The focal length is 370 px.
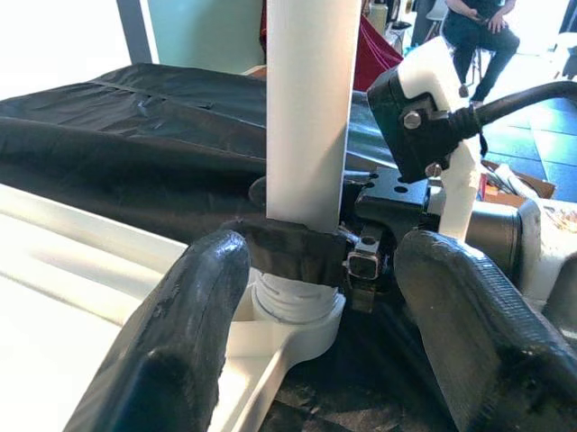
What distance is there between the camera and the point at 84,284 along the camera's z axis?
0.223 metres

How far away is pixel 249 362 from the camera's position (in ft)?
0.644

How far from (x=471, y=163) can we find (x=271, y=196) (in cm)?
8.7

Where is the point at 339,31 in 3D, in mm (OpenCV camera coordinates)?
(16, -68, 137)

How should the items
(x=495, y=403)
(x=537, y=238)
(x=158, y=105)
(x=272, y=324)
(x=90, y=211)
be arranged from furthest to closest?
1. (x=158, y=105)
2. (x=90, y=211)
3. (x=272, y=324)
4. (x=537, y=238)
5. (x=495, y=403)

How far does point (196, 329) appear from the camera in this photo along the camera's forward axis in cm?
6.3

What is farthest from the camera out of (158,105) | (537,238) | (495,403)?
(158,105)

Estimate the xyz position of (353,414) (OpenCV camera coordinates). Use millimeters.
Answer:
(29, 102, 184)

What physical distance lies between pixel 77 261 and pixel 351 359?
18.6 cm

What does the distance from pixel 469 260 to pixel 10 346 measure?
23.2 cm

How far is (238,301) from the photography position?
94mm

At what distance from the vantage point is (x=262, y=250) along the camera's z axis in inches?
6.80

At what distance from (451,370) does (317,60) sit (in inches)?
4.53

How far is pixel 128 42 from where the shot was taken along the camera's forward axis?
0.776m

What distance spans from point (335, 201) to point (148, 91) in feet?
1.764

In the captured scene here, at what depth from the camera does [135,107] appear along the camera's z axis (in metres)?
0.527

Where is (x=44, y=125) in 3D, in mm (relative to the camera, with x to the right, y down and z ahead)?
(-238, -83, 345)

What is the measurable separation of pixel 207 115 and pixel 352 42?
1.279 ft

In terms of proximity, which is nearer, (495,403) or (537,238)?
(495,403)

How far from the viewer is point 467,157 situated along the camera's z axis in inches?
5.55

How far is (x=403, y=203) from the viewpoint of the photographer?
0.160m

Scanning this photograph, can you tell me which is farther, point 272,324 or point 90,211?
point 90,211

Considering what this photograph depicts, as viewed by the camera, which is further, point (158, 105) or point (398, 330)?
point (158, 105)
